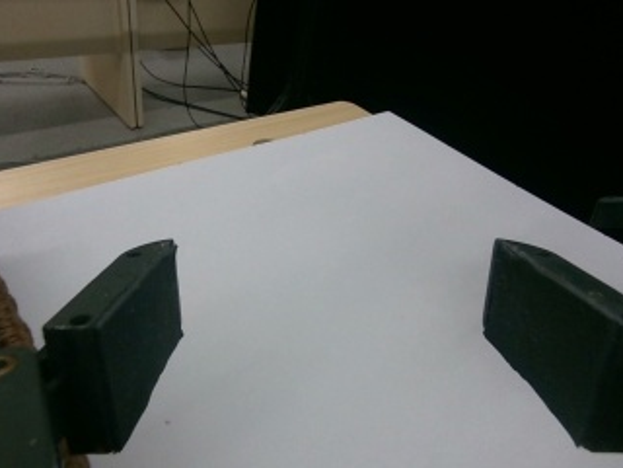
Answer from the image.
**Question:** Along the viewing direction, how far away is the spot at pixel (x=452, y=365)? Tell me briefly.
**Answer:** 0.36 m, roughly.

**Question:** What's the distance from my viewpoint to the spot at pixel (x=104, y=211)? Tell me briefly.
**Answer:** I'd estimate 0.41 m.

**Question:** the depth at the spot at pixel (x=555, y=295)? Tell me briefly.
**Answer:** Roughly 0.07 m from the viewpoint.

**Question:** Checking: how far is the spot at pixel (x=113, y=416) from my camera right now? Tell me briefly.
**Answer:** Roughly 0.07 m.

**Question:** So which is further, the spot at pixel (x=491, y=156) or the spot at pixel (x=248, y=268)? Tell me briefly.
**Answer:** That would be the spot at pixel (x=491, y=156).

**Question:** What is the depth value of the spot at pixel (x=470, y=141)? Tell me briefly.
**Answer:** The depth is 1.09 m.

